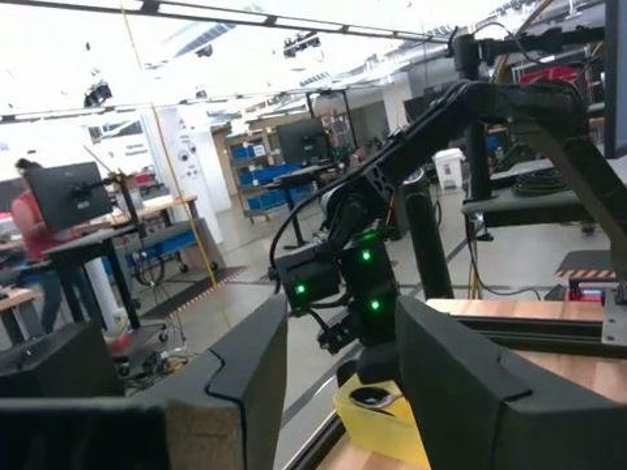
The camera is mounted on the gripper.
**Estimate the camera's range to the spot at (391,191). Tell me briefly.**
It's 0.47 m away.

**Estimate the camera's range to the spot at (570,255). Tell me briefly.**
It's 2.95 m away.

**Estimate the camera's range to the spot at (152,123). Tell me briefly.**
It's 5.29 m away.

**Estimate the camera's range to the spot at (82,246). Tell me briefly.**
It's 2.95 m away.

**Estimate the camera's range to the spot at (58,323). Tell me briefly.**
It's 3.07 m away.

